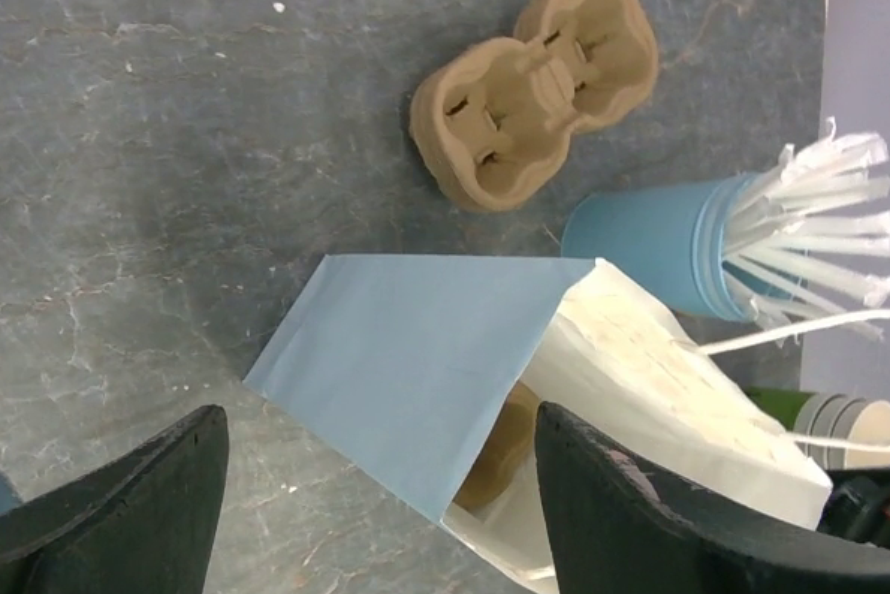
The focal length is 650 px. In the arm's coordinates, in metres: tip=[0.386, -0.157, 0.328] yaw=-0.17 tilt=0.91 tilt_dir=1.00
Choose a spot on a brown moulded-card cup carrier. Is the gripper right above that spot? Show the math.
Brown moulded-card cup carrier: at (551, 84)
Spot straight below the gripper: (168, 333)
Error right in the picture ≈ 0.255 m
Error up in the picture ≈ 0.176 m
Picture right, in the arm's axes = (cos(yaw), sin(yaw)) = (cos(-0.17), sin(-0.17)) = (0.986, -0.169)
Picture up, in the arm's axes = (-sin(yaw), cos(yaw)) = (0.169, 0.986)
Move = error right × picture right + error up × picture up = 0.255 × (0.986, -0.169) + 0.176 × (0.169, 0.986) = (0.281, 0.130) m
Target = tip + move = (0.386, -0.157) + (0.281, 0.130) = (0.667, -0.027) m
Length of the move = √(0.281² + 0.130²) = 0.310 m
Lined up (within 0.02 m)? 0.310 ≥ 0.02, so no
